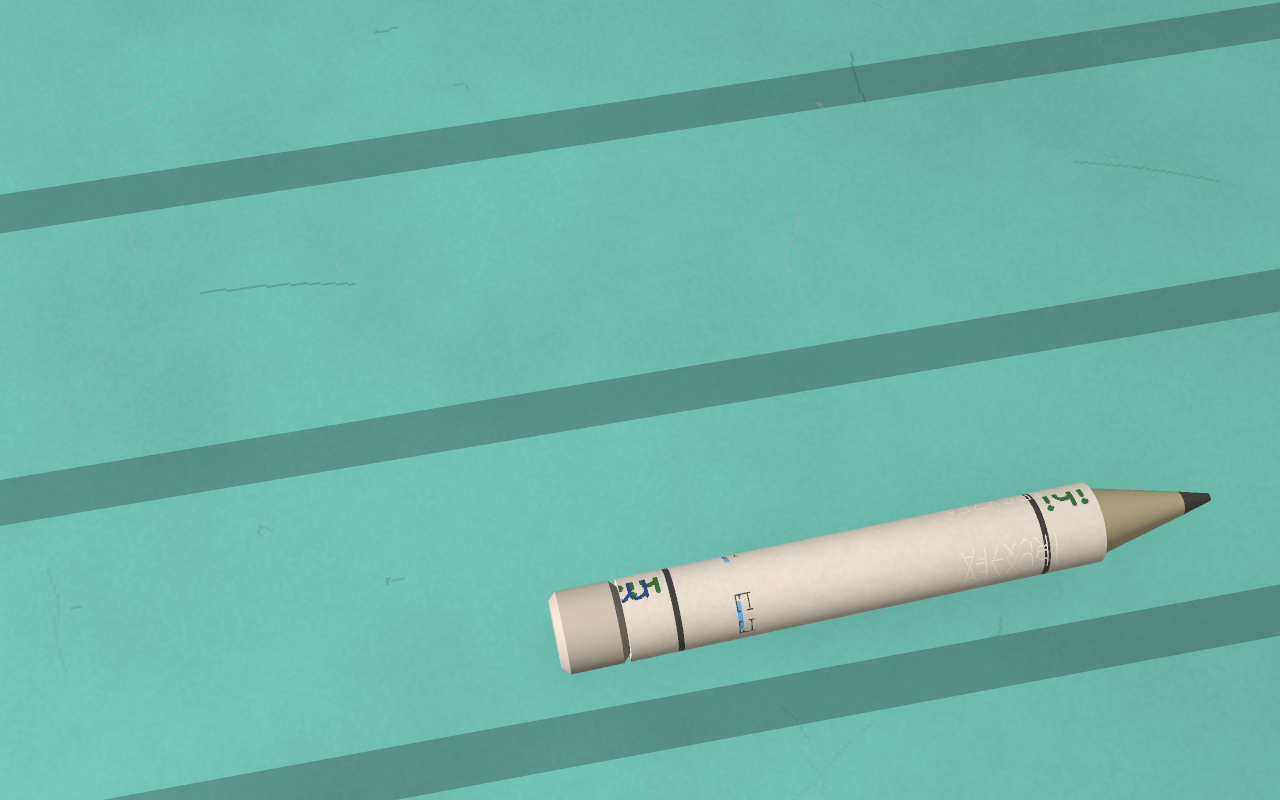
the pen at (x=851, y=572) depth estimate	20.7 cm
the surface at (x=987, y=518) camera distance	21.0 cm
the surface at (x=169, y=16) to the pen at (x=851, y=572) dist	14.0 cm
point-to-point distance the surface at (x=676, y=331)–the surface at (x=400, y=206)	4.6 cm
